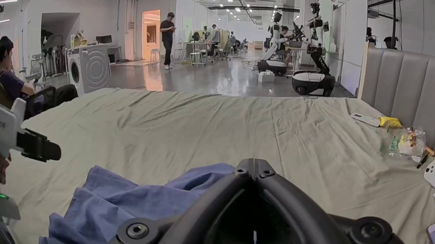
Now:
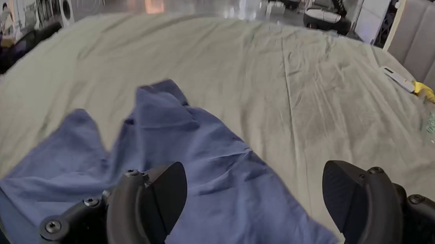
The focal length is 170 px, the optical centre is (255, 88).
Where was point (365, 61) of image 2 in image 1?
[338, 113]
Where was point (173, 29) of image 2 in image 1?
[190, 108]
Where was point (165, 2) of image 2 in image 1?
[163, 74]
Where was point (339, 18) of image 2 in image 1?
[322, 76]
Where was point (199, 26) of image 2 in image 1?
[210, 105]
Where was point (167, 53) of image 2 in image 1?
[193, 126]
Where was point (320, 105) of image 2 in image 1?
[299, 150]
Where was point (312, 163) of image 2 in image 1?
[295, 180]
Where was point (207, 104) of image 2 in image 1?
[229, 157]
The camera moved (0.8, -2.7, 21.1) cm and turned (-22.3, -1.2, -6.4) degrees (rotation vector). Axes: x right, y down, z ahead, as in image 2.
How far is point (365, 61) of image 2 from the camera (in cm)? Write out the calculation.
Match in image 1: (338, 113)
Lens distortion: too large to triangulate
Depth by eye ≈ 55.2 cm
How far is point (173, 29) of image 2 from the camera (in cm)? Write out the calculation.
Match in image 1: (190, 108)
Lens distortion: too large to triangulate
Depth by eye ≈ 54.8 cm
